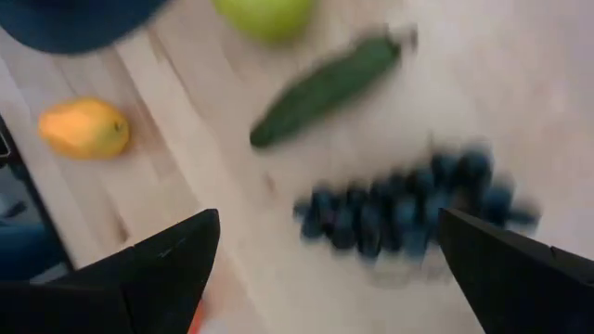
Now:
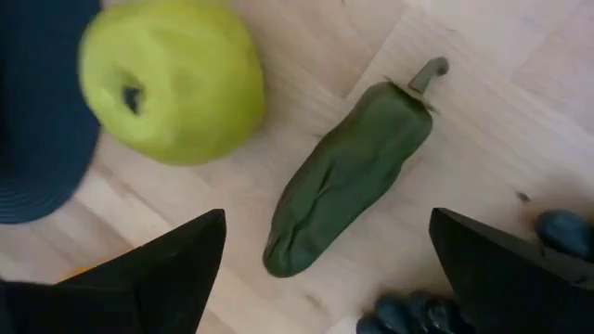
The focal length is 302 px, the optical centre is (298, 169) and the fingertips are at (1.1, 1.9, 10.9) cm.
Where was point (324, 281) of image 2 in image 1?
[284, 169]
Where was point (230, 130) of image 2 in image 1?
[282, 22]
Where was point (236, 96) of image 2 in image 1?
out of view
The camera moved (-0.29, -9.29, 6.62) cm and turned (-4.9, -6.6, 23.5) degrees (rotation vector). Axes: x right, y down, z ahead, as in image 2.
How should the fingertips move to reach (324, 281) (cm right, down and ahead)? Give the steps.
In image 1: (284, 169)
Lens distortion: small
Without the rotation = (284, 169) rotated by (4.9, 6.6, -23.5) degrees = (314, 142)
Shift in y = 142 - 281 = -139 px
Pixels from centre = 142 - 169 = -27 px
Depth = (focal length × move down - pixels from centre × move ahead) / shift = (302 × (-9.29) - (-27) × 6.62) / (-139) = (-2805.58 - (-178.74)) / (-139) = -2626.84 / (-139) = 18.9 cm
Right of the camera = (x - centre x) × depth / focal length = (324 - 298) × 18.9 / 302 = 1.6 cm
Down from the camera = (y - centre y) × depth / focal length = (281 - 169) × 18.9 / 302 = 7.0 cm
Offset = (right, down, depth) - fingertips = (1.6, 7.0, 18.9) - (1.1, 1.9, 10.9) = (0.5, 5.1, 8.0) cm
If I closed now, would that point be between the fingertips? no
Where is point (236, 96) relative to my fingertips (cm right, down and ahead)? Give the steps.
In image 1: out of view, so can't triangulate
Estimated depth ≈ 11.7 cm
Right of the camera = (x - centre x) × depth / focal length = (236 - 298) × 11.7 / 302 = -2.4 cm
Down from the camera = (y - centre y) × depth / focal length = (96 - 169) × 11.7 / 302 = -2.8 cm
Offset = (right, down, depth) - fingertips = (-2.4, -2.8, 11.7) - (1.1, 1.9, 10.9) = (-3.5, -4.7, 0.8) cm
If I closed now, would that point be between the fingertips? no
